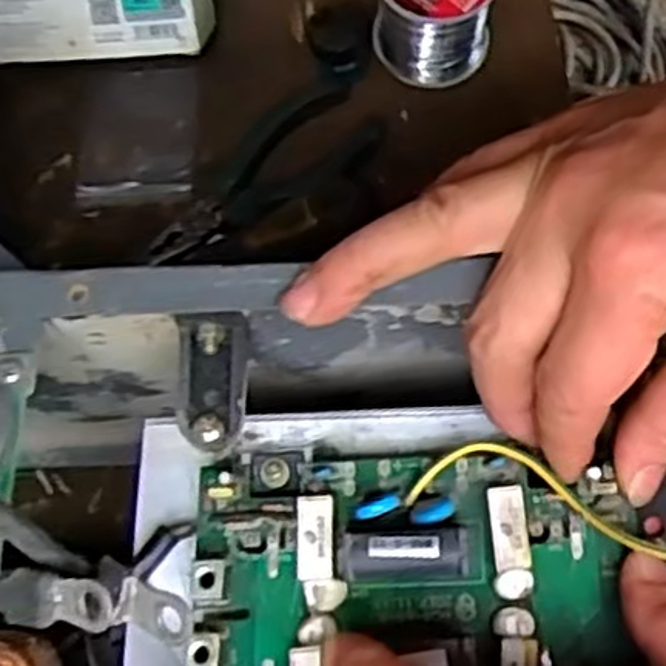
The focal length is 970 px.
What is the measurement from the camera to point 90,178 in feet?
1.612

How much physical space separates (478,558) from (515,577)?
0.039ft

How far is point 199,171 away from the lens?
486mm

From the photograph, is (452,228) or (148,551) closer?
(452,228)

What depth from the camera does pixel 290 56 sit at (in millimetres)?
502

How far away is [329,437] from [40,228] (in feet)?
0.791

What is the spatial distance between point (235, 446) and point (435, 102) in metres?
0.258

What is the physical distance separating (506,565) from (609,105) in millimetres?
129

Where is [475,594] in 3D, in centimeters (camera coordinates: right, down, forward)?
(3.9, 7.1, 27.1)

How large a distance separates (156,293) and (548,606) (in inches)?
5.35

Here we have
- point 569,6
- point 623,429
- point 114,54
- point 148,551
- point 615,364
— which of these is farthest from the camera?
point 569,6

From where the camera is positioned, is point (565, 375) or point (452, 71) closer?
point (565, 375)

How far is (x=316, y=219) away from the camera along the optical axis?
0.449 m

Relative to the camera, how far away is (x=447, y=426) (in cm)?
30.3

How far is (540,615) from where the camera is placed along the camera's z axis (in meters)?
0.267

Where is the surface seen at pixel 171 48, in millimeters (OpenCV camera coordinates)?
(-78, -137, 468)

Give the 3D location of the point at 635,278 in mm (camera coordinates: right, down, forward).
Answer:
(70, -12, 218)

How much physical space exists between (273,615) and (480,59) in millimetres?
324

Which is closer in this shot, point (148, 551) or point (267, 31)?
point (148, 551)

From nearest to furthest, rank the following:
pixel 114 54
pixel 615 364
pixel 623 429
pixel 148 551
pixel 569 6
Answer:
pixel 615 364, pixel 623 429, pixel 148 551, pixel 114 54, pixel 569 6

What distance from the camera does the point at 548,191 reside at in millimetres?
239

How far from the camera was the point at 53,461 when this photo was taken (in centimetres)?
44.4

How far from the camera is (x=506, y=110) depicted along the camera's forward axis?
1.608 feet
